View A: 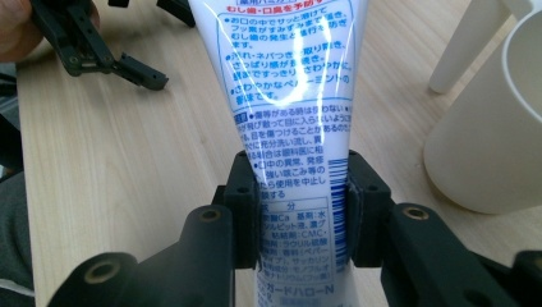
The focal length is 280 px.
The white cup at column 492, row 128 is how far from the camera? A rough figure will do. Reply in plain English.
It's about 5 inches away.
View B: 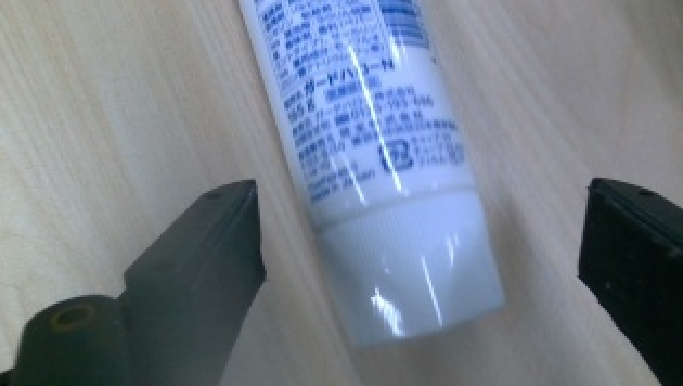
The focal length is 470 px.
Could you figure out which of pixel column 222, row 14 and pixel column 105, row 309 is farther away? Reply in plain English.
Pixel column 222, row 14, it's more distant.
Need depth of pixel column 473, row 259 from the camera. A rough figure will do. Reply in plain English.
That's 4 inches.
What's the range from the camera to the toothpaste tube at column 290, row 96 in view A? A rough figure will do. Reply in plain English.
3 inches.
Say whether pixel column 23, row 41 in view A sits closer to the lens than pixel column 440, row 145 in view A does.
no
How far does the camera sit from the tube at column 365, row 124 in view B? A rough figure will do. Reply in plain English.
Close to 4 inches.
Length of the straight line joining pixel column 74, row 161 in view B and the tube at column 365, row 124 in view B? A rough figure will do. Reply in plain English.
That's roughly 3 inches.
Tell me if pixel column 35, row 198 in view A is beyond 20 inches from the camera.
no
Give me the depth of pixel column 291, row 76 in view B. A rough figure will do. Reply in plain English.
Roughly 4 inches.
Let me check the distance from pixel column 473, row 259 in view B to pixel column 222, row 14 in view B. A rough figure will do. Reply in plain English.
approx 4 inches
